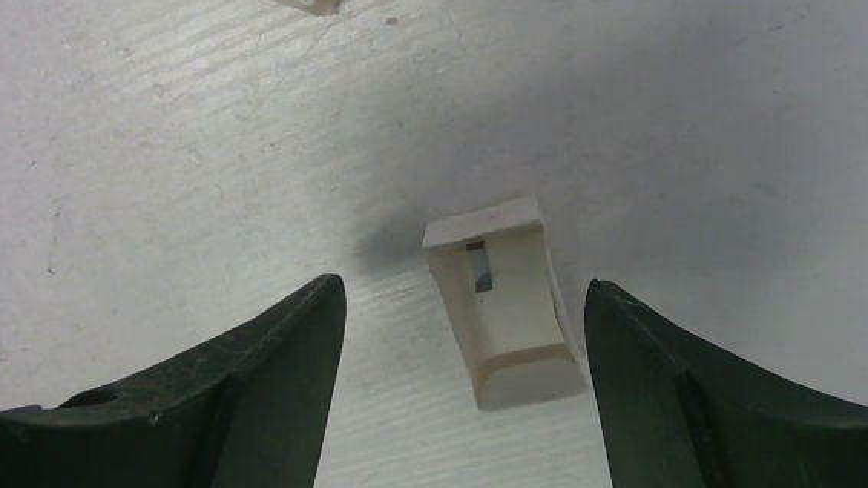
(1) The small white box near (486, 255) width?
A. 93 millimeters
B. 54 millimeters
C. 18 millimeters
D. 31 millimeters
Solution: D. 31 millimeters
